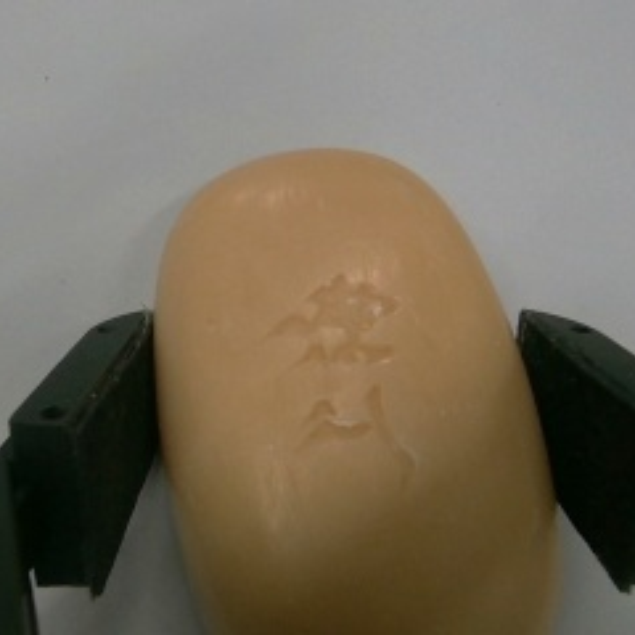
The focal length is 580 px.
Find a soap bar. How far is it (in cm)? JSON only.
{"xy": [353, 451], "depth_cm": 7.0}
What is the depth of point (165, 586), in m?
0.096
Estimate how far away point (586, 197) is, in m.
0.122
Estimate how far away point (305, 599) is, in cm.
6.7
